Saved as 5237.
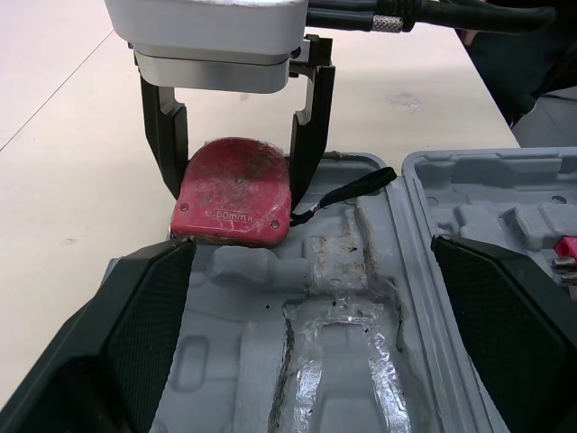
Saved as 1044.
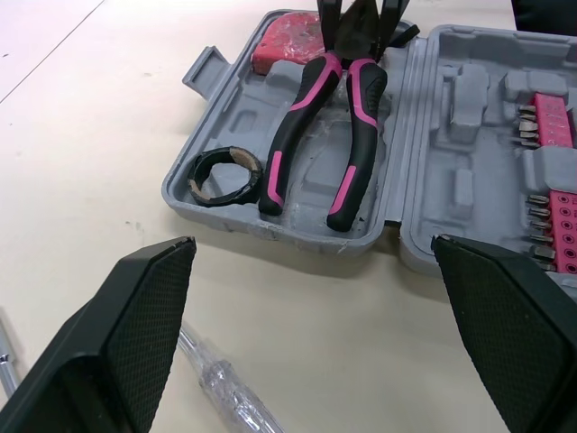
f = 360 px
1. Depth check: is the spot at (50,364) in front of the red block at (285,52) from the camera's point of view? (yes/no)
yes
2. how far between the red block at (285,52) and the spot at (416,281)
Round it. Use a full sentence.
The distance of the red block at (285,52) from the spot at (416,281) is about 17 cm.
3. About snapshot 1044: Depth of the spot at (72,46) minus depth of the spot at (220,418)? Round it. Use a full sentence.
From the viewpoint, the spot at (72,46) is farther than the spot at (220,418) by approximately 18 cm.
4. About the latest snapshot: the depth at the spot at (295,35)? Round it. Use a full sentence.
Looking through the camera, the spot at (295,35) is about 25 cm away.
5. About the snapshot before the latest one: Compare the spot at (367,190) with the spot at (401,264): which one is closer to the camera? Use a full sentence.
Comparing the spot at (367,190) and the spot at (401,264), the smaller distance from the camera belongs to the spot at (401,264).
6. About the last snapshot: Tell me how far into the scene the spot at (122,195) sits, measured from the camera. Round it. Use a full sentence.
The distance between the lens and the spot at (122,195) is 23 cm.
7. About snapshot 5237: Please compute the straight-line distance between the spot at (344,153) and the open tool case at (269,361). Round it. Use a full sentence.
The segment joining the spot at (344,153) and the open tool case at (269,361) has a length of 12 cm.
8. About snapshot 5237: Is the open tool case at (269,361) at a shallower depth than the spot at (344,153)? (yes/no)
yes
